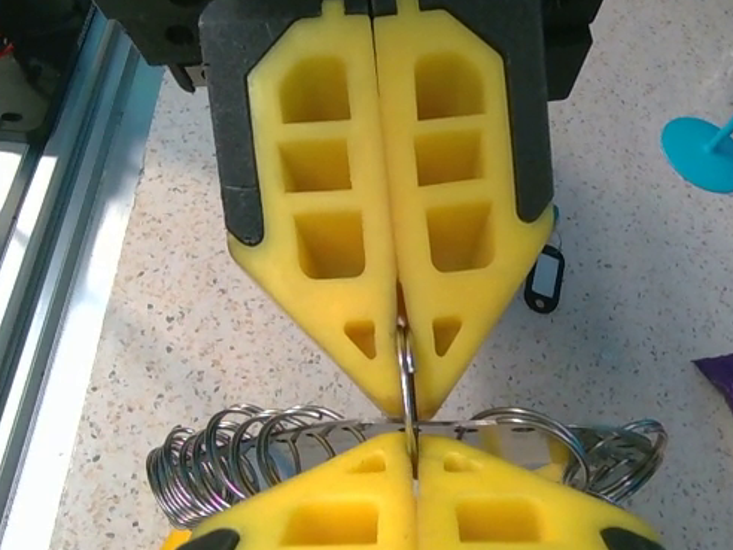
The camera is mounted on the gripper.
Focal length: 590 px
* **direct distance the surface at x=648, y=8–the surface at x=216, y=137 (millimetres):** 570
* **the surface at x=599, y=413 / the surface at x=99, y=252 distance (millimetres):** 293
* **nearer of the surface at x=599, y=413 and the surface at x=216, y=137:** surface at x=216, y=137
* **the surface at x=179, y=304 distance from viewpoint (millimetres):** 317
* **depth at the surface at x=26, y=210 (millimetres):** 331
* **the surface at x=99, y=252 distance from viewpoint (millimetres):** 330
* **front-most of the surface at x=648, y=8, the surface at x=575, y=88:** surface at x=575, y=88
